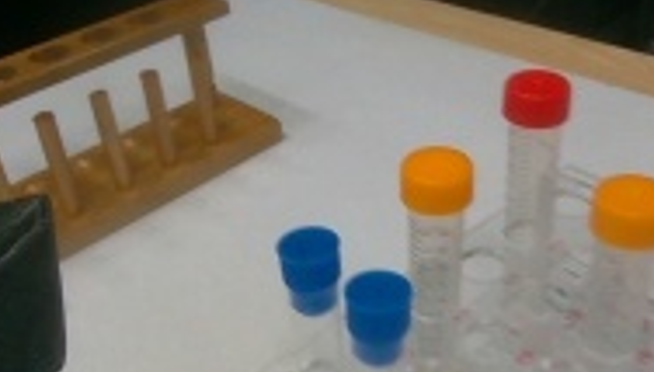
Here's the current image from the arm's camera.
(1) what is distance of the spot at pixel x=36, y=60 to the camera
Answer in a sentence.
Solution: Relative to the camera, the spot at pixel x=36, y=60 sits at a depth of 401 mm.
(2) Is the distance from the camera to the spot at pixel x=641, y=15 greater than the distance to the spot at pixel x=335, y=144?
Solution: yes
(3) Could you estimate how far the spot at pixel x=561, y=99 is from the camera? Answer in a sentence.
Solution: The distance from the camera to the spot at pixel x=561, y=99 is 227 mm.
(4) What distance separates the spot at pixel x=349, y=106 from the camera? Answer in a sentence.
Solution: From the viewpoint of this photo, the spot at pixel x=349, y=106 is 500 mm away.
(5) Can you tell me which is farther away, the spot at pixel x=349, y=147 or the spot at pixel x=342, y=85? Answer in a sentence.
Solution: Of the spot at pixel x=349, y=147 and the spot at pixel x=342, y=85, the camera is farther from the spot at pixel x=342, y=85.
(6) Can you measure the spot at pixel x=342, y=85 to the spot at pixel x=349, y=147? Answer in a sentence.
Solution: The spot at pixel x=349, y=147 lies at a distance from the spot at pixel x=342, y=85 of about 83 mm.
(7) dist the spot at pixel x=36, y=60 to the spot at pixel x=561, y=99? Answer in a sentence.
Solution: The direct distance between the spot at pixel x=36, y=60 and the spot at pixel x=561, y=99 works out to 286 mm.
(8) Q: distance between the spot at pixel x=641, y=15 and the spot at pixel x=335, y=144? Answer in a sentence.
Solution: The spot at pixel x=641, y=15 and the spot at pixel x=335, y=144 are 1452 mm apart.
